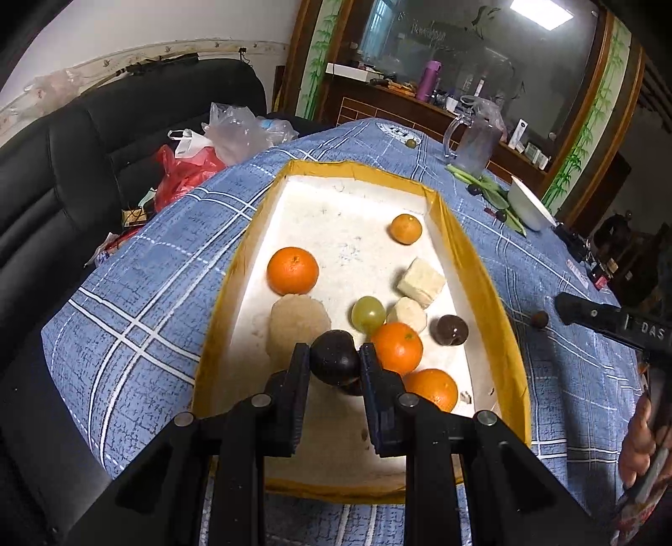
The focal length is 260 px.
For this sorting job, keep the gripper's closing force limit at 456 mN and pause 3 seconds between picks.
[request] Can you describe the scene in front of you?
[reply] My gripper is reaching over a shallow, yellow-edged tray holding several orange fruits, dark round items, a green round item and pale chunks. The tray sits on a table with a blue patterned cloth, where there are also a clear pitcher, a white bowl and some green stalks. A black padded seat with plastic bags on it is to the left, and a wood-framed glass panel is behind the table.
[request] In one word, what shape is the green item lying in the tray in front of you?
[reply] Round
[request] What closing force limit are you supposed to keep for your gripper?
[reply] 456 mN
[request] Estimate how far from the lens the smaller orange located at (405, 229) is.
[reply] 25.0 centimetres
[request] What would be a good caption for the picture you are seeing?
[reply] A black robot gripper reaches over a tray of assorted fruit and pale chunks on a blue tablecloth.
